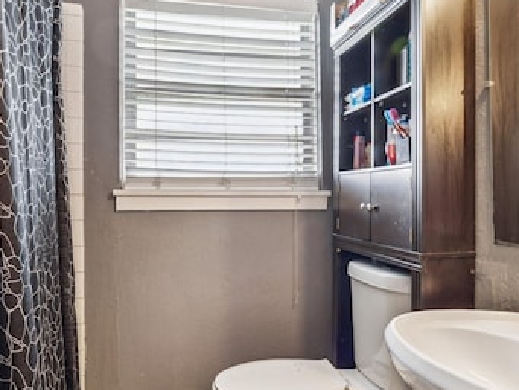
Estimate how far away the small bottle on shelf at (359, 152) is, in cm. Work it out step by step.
Opposite edges: (358, 132), (358, 168)
True size ≈ 14.0 cm
Size in the image = 168 - 132 = 36 px
Focal length ≈ 400 px
Depth = focal length * true size / size in the image = 400 * 14.0 / 36 = 155.6 cm
